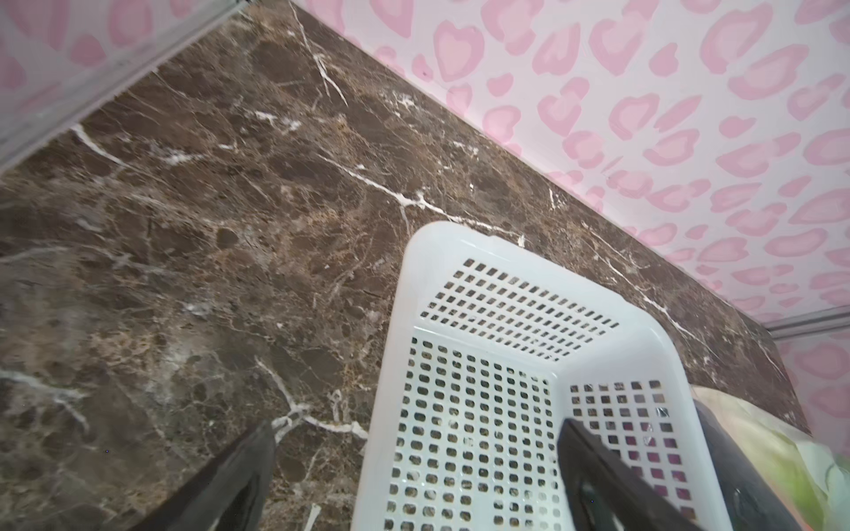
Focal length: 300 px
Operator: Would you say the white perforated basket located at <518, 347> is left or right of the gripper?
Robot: right
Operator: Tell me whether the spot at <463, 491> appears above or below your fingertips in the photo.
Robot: below
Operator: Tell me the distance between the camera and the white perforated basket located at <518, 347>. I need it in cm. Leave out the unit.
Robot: 28.4
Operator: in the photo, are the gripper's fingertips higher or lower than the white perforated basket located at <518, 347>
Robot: lower
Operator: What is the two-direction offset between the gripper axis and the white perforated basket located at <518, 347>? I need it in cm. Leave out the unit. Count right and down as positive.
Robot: (10.2, 10.6)
